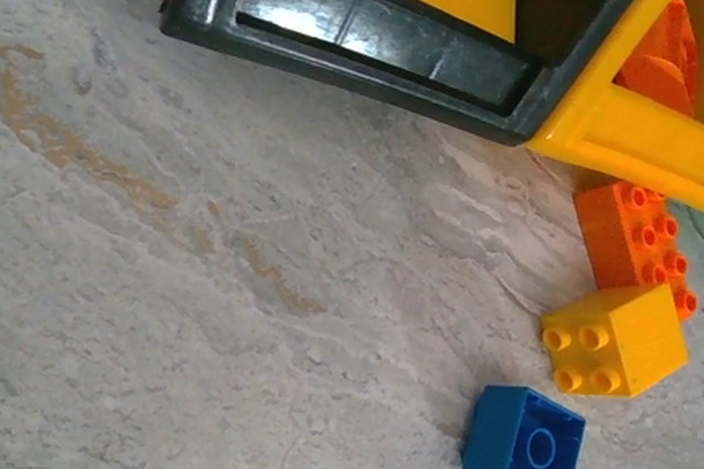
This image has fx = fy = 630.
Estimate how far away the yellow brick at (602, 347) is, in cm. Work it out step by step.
Physical size ≈ 5.1 cm
Opposite edges: (551, 365), (682, 321)
Apparent size = √((682 − 551)² + (365 − 321)²) = 138 px
Distance = focal length × physical size / apparent size = 630 × 5.1 / 138 = 23.3 cm
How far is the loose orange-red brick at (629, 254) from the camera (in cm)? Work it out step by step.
Physical size ≈ 3.5 cm
Opposite edges: (591, 265), (674, 243)
Apparent size = √((674 − 591)² + (265 − 243)²) = 86 px
Distance = focal length × physical size / apparent size = 630 × 3.5 / 86 = 25.6 cm
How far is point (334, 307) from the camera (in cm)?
19.7
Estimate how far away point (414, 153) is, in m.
0.219
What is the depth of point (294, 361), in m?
0.188
